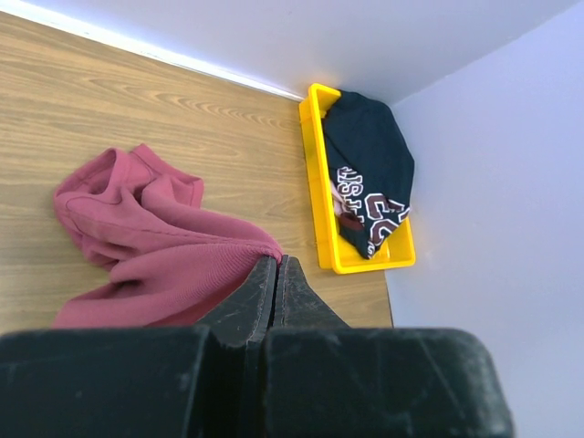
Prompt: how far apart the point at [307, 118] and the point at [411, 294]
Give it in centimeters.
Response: 45.5 centimeters

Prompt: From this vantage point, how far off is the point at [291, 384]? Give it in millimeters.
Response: 31 millimeters

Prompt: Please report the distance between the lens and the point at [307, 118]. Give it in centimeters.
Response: 71.2 centimeters

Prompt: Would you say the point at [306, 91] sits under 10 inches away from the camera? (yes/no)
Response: No

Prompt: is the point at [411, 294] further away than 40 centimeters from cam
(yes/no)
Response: Yes

